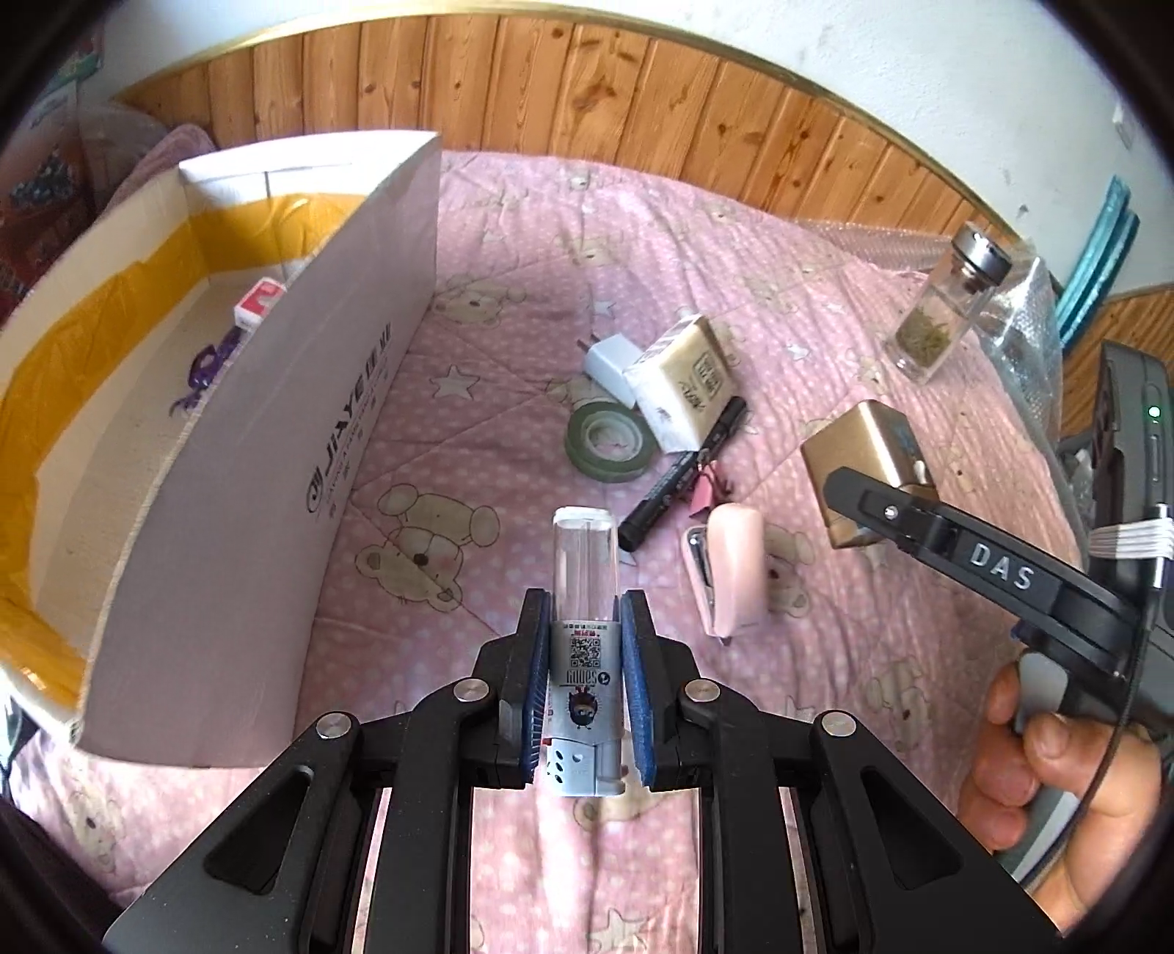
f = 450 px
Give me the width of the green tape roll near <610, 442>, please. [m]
Approx. 0.050 metres
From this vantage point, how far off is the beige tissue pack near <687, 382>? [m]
Approx. 0.229 metres
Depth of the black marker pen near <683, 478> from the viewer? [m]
Approx. 0.229 metres
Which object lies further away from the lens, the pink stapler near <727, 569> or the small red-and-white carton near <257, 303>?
The small red-and-white carton
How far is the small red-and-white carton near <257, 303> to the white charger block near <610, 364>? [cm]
Approx. 22.8 centimetres
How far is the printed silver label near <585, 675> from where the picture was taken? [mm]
Approx. 106 millimetres
